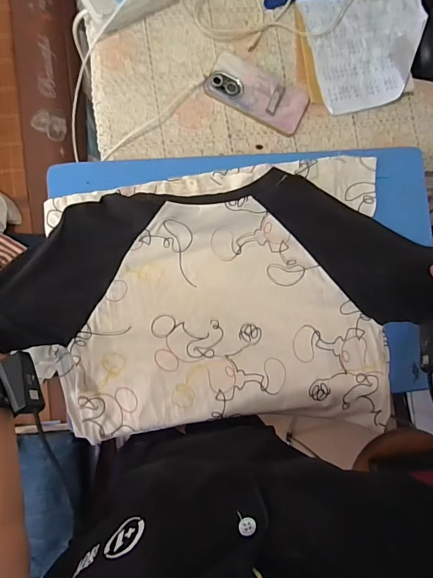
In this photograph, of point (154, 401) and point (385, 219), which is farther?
point (385, 219)

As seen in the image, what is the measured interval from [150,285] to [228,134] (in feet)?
0.928

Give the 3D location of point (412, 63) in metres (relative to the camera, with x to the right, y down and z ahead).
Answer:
(0.324, -0.371, 0.654)

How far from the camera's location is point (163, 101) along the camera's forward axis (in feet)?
2.082

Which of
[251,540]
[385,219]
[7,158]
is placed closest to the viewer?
[251,540]

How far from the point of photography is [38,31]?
0.965m

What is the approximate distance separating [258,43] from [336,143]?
0.684ft

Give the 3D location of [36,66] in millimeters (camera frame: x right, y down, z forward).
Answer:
(-430, -528, 956)

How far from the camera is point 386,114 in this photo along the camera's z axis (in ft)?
2.228

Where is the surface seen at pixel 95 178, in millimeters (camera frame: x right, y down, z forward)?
(-184, -166, 595)

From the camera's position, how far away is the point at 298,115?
646 millimetres

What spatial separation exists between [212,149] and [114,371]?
381mm

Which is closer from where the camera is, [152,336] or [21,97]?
[152,336]

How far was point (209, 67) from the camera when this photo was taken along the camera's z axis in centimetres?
64.5

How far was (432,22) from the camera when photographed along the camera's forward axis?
2.166ft

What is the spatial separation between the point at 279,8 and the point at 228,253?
436mm

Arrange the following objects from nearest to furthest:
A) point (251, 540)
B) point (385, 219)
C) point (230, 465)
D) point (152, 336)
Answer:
point (251, 540) < point (230, 465) < point (152, 336) < point (385, 219)

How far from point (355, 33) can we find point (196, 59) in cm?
27.6

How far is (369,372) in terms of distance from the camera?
22.55 inches

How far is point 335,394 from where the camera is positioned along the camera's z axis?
57.4 cm

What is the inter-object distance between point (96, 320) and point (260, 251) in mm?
262

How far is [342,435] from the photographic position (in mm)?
1243
